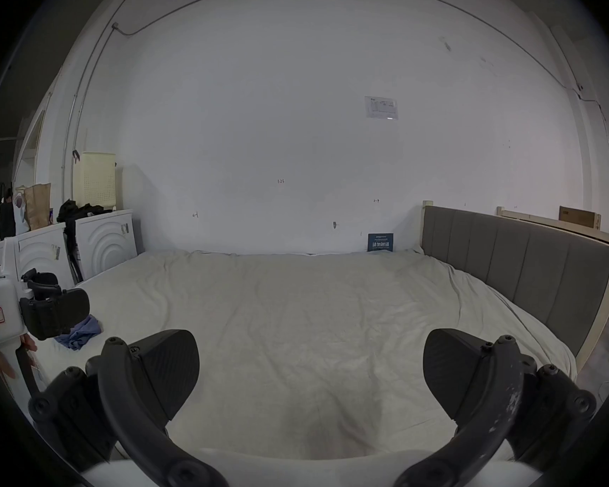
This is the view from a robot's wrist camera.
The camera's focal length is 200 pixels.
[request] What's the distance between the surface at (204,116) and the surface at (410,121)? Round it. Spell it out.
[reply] One hundred forty-four centimetres
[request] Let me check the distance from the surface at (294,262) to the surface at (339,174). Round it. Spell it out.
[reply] Sixty-one centimetres
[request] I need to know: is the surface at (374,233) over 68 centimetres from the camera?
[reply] Yep
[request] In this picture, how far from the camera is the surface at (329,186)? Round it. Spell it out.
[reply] One hundred twenty-one centimetres
